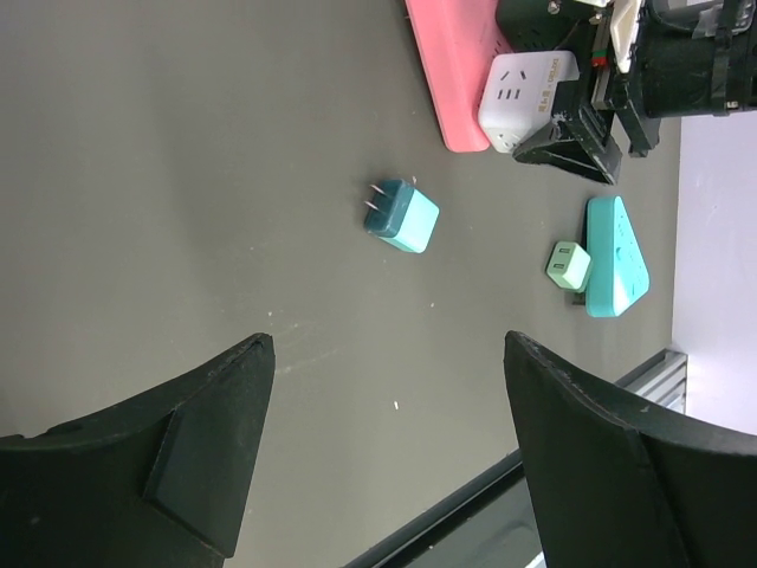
> Pushing the white cube socket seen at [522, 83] leftward: does that bring it nearer the image centre?
[A] yes
[B] no
[A]
> With a horizontal ruler's zero at the left edge of the photo, which has the larger reading, the white cube socket or the teal plug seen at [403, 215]?
[A] the white cube socket
[B] the teal plug
[A]
